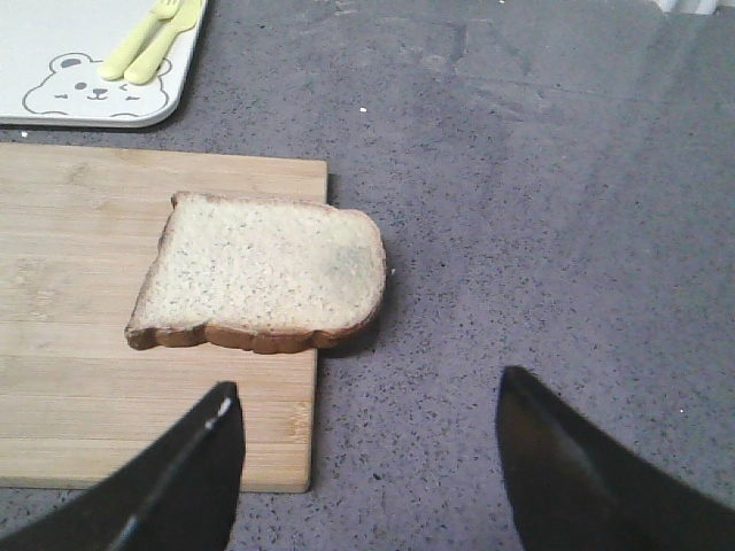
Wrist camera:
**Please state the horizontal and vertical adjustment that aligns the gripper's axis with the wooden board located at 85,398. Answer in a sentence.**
The gripper should go 5.8 in to the left and 3.9 in down.

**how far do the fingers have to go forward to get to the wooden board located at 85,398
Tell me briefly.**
Around 6.0 in to go.

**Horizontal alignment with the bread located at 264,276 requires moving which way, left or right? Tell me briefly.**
Confirmed: left.

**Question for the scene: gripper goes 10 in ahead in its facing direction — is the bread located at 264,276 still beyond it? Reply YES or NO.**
NO

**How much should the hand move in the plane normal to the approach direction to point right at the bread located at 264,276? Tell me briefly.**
Go 2.5 in to the left and 2.1 in down.

